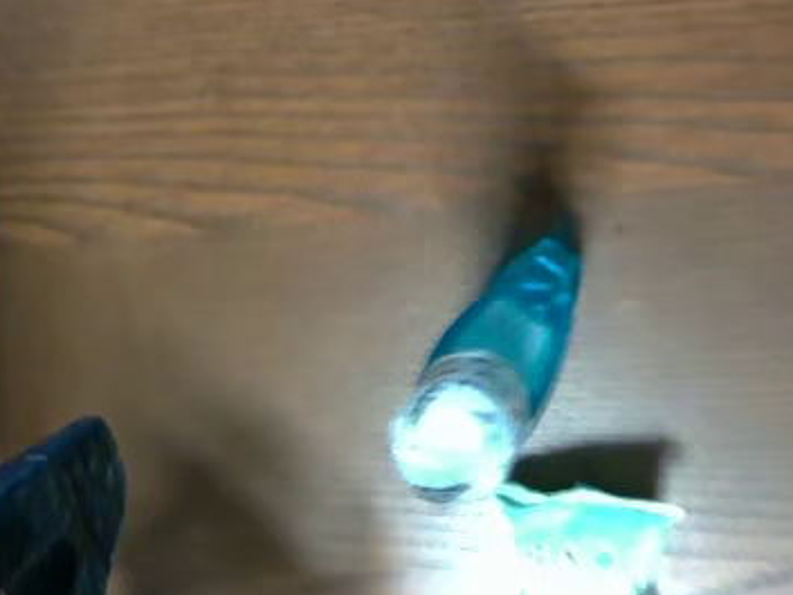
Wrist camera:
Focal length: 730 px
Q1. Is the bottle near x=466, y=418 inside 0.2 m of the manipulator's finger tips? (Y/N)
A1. Y.

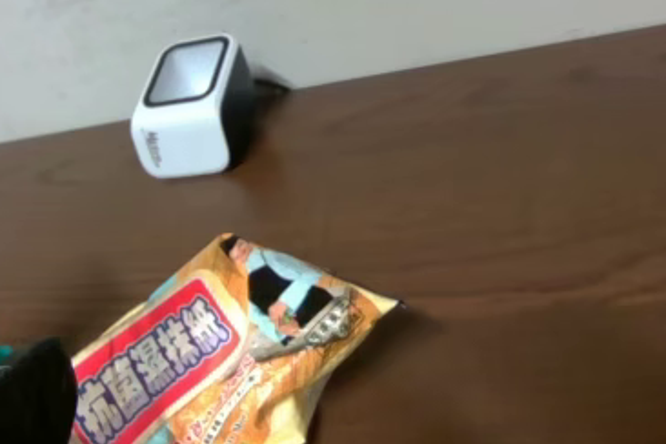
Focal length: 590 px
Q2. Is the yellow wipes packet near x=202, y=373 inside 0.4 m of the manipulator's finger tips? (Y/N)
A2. Y.

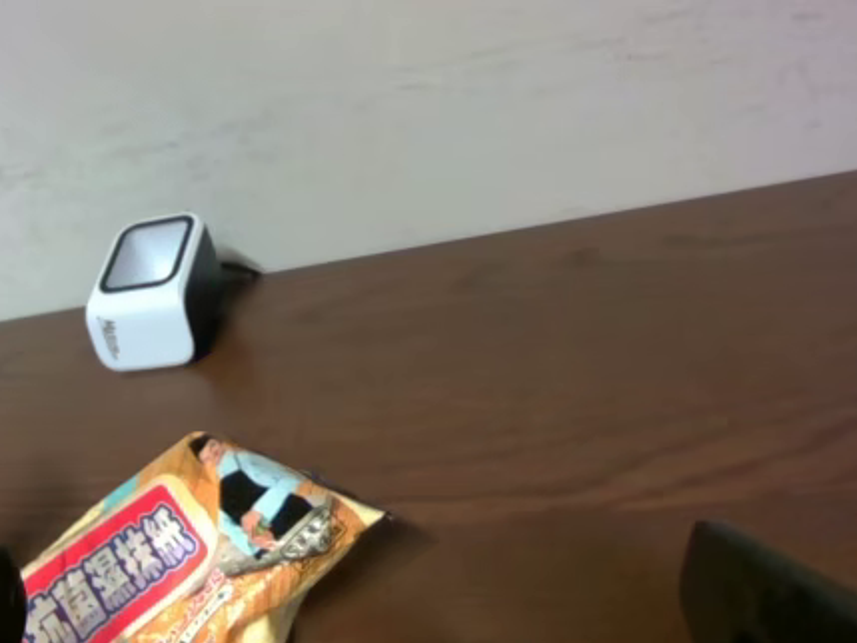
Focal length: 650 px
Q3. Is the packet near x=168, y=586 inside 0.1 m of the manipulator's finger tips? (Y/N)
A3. N.

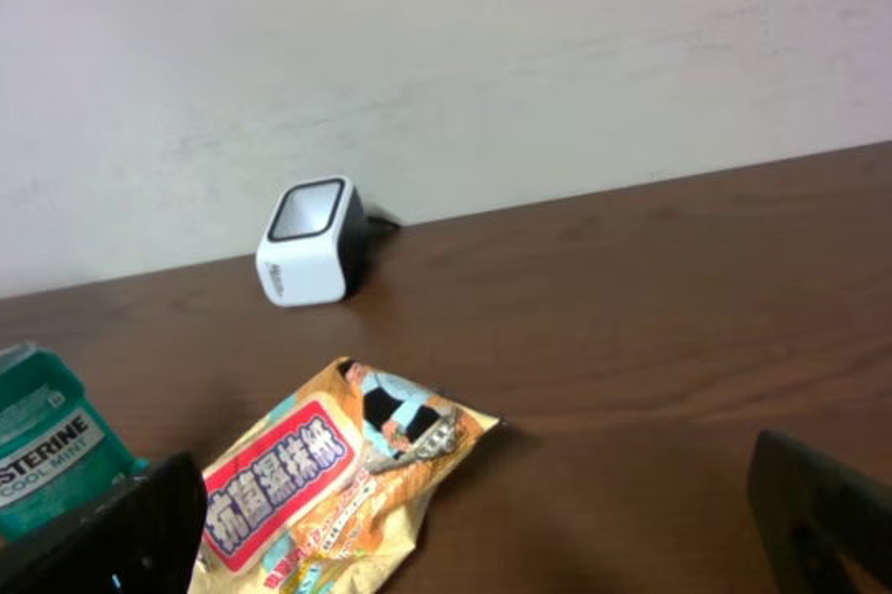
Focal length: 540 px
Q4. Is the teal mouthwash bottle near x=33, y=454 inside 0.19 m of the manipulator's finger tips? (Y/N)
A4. N.

